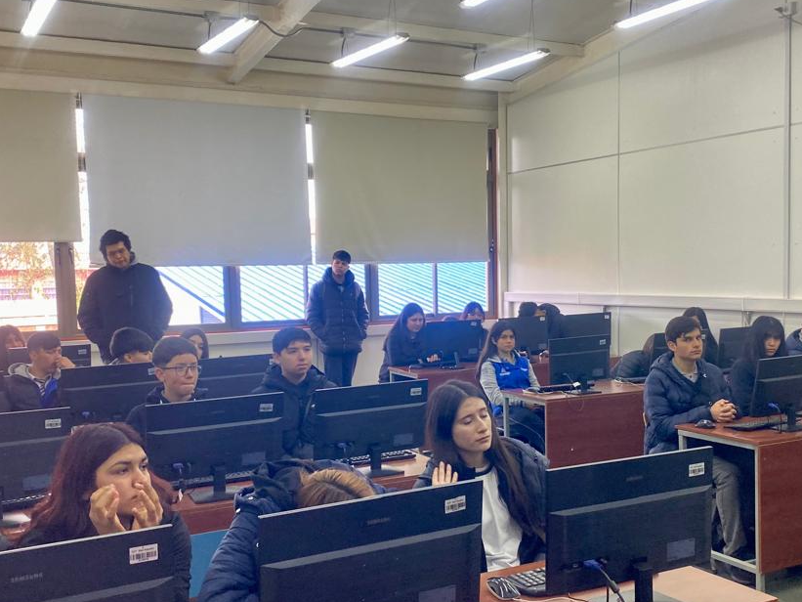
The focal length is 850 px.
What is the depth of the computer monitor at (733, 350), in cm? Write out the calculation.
Edge pixels: (734, 327), (729, 368)
True size ≈ 31.1 cm
Size in pixels = √((734 - 729)² + (368 - 327)²) = 41 px
Depth = focal length × true size / size in pixels = 850 × 31.1 / 41 = 644.8 cm
